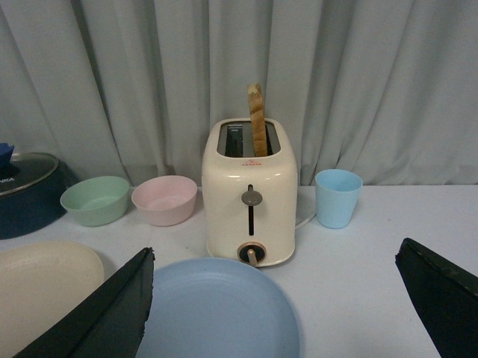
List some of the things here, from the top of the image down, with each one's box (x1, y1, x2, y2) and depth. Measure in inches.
- gray curtain: [0, 0, 478, 185], 19.5 in
- bread slice: [248, 84, 267, 157], 15.8 in
- cream toaster: [202, 118, 297, 266], 13.6 in
- dark blue pot: [0, 153, 66, 239], 19.3 in
- light blue cup: [315, 169, 363, 229], 18.2 in
- pink bowl: [131, 175, 197, 226], 23.0 in
- green bowl: [60, 176, 129, 227], 23.2 in
- beige plate: [0, 241, 104, 357], 16.3 in
- blue plate: [137, 258, 300, 358], 14.8 in

